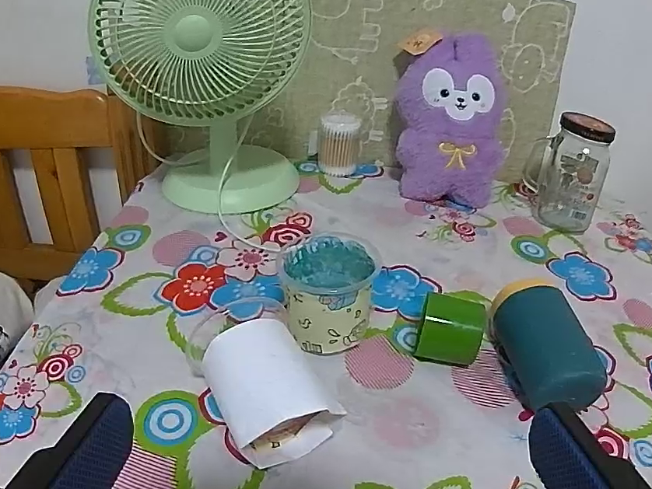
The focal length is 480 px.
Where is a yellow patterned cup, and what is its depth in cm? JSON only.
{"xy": [329, 295], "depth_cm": 32.9}
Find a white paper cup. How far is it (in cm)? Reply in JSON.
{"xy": [264, 387], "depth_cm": 26.8}
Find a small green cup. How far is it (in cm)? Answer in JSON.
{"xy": [451, 326], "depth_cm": 34.5}
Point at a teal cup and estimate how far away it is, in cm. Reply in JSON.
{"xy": [548, 345], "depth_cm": 32.2}
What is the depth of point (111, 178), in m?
0.71
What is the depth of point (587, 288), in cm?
46.5
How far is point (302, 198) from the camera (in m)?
0.59
